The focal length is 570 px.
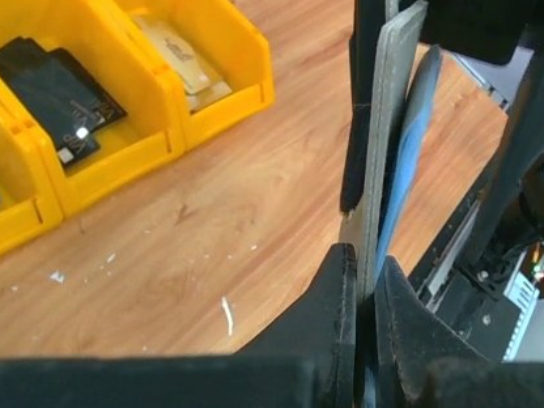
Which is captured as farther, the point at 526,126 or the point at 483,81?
the point at 483,81

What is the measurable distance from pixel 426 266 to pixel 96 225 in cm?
34.3

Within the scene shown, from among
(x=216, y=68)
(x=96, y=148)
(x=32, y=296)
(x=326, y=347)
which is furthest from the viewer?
(x=216, y=68)

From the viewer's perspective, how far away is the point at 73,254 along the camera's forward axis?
47.9 centimetres

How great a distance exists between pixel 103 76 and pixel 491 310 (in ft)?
1.548

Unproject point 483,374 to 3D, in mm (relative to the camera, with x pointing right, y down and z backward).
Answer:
(13, 11, -34)

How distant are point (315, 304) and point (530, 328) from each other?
626 millimetres

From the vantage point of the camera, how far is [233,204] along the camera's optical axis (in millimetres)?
556

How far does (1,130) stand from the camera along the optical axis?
42.4 centimetres

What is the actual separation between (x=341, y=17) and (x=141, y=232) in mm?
428

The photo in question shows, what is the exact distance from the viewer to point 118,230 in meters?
0.501

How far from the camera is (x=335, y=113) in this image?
26.43 inches

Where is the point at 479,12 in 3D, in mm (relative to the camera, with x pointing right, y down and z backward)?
(65, -61, -169)

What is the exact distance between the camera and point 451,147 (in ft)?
2.391

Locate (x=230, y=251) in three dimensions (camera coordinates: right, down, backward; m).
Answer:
(-0.035, 0.043, -0.532)

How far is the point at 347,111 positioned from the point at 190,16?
209 millimetres

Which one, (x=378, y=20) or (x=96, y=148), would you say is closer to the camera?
(x=378, y=20)

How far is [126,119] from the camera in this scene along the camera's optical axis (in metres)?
0.544

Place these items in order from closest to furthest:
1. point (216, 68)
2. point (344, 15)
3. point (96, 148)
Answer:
point (96, 148), point (216, 68), point (344, 15)

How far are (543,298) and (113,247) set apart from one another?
509 millimetres

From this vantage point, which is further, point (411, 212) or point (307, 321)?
point (411, 212)

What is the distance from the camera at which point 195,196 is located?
545 millimetres

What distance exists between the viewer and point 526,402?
3.1 centimetres
